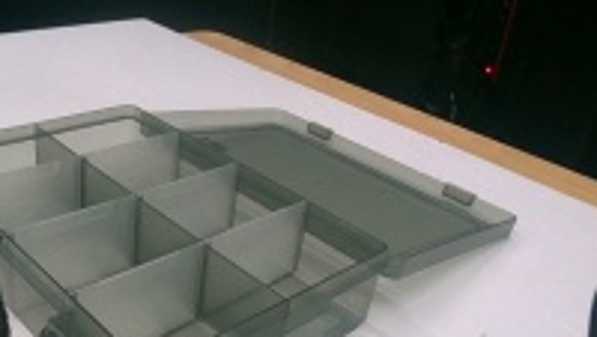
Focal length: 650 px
Q: So how far away from us is the spot at pixel <291, 240> in this picture? Tell me briefly.
A: Roughly 1.0 ft.
Q: What depth would a depth sensor at the camera report for the spot at pixel <562, 87>? Answer in a sentence.
A: Its depth is about 6.3 ft.
Q: How do the spot at pixel <562, 19> and the spot at pixel <67, 260> compare, which is closer to the camera? Tell me briefly.
A: Should be the spot at pixel <67, 260>.
